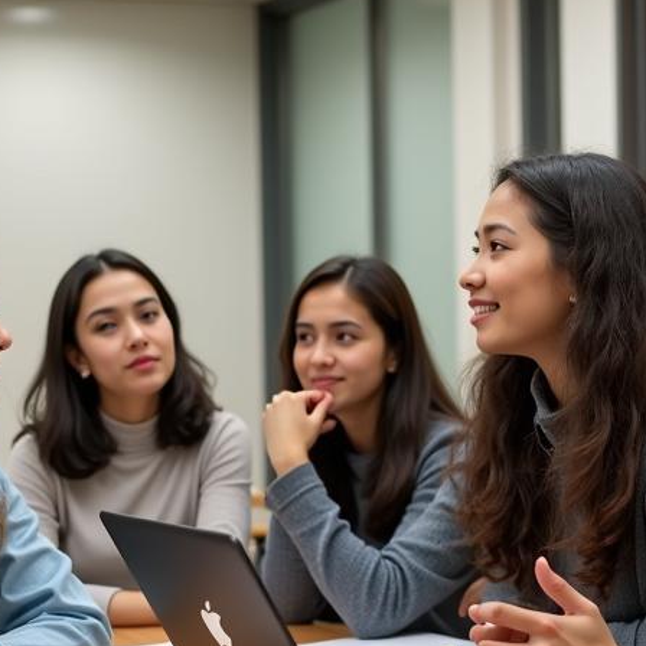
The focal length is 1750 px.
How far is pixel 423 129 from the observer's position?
6.94 m

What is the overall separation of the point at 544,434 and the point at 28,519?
2.56 feet

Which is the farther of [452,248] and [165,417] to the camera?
[452,248]

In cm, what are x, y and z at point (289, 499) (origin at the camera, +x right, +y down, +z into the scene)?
(-6, 29, 283)

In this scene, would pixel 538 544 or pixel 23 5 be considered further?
pixel 23 5

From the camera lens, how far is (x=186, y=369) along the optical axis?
12.1 ft

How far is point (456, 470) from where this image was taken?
279cm

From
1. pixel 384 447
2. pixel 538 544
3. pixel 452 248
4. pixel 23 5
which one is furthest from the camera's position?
pixel 23 5

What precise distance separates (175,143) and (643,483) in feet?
19.6

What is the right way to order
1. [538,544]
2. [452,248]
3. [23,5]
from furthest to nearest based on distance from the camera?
[23,5] > [452,248] > [538,544]

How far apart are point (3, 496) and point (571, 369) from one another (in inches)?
33.3

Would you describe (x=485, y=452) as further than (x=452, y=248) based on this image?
No

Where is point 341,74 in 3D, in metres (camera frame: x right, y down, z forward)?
(0.08, -1.07, 7.64)

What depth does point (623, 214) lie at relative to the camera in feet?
8.56

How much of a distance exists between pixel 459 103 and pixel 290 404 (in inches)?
142

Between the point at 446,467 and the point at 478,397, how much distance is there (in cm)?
27

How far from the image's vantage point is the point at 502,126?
6.29 meters

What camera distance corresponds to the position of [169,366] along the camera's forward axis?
360cm

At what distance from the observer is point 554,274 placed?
2.61 m

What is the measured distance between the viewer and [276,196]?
8254 millimetres

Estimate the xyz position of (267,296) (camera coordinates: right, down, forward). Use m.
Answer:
(-0.26, -0.12, 8.29)

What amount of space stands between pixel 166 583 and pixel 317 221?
5.96 meters

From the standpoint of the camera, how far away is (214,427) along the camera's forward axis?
11.9 ft
